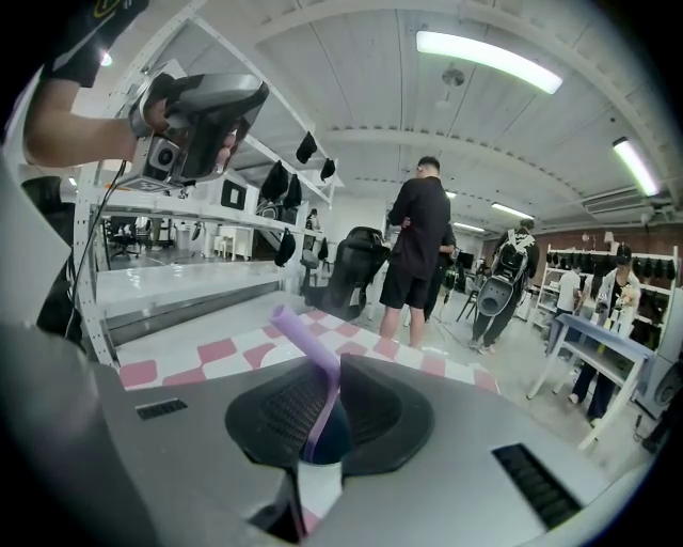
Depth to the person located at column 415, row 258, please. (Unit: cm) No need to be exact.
Depth: 106 cm.
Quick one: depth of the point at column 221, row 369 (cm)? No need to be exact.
That's 25 cm.
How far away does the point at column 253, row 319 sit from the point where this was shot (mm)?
It's 1311 mm away.
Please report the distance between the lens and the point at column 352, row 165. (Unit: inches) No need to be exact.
Close to 132 in.
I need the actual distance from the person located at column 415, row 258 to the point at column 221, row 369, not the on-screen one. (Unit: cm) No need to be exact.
Around 115 cm, point to point.
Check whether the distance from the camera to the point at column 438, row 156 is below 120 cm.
No.
